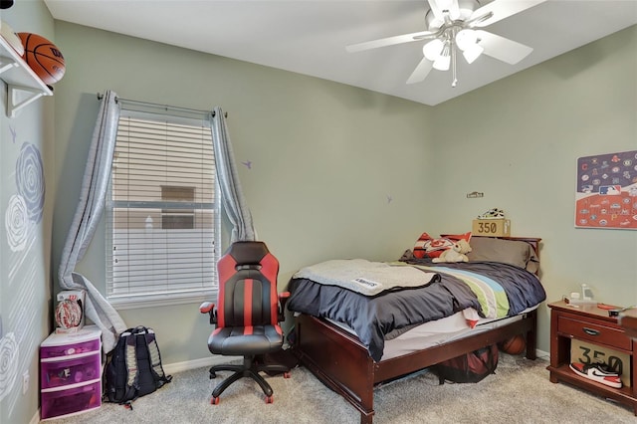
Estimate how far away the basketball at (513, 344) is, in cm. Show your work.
Endpoints: (498, 345), (525, 345)
Physical size ≈ 25.7 cm
Size in the image = 525 − 498 = 27 px
Focal length ≈ 320 px
Distance from the camera = focal length × physical size / size in the image = 320 × 25.7 / 27 = 304.6 cm
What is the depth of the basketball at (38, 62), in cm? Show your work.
Endpoints: (18, 32), (61, 79)
Physical size ≈ 32.7 cm
Size in the image = √((61 − 18)² + (79 − 32)²) = 64 px
Distance from the camera = focal length × physical size / size in the image = 320 × 32.7 / 64 = 163.5 cm
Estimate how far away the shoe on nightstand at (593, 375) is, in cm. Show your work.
Endpoints: (569, 364), (622, 383)
Physical size ≈ 40.9 cm
Size in the image = √((622 − 569)² + (383 − 364)²) = 56 px
Distance from the camera = focal length × physical size / size in the image = 320 × 40.9 / 56 = 233.7 cm
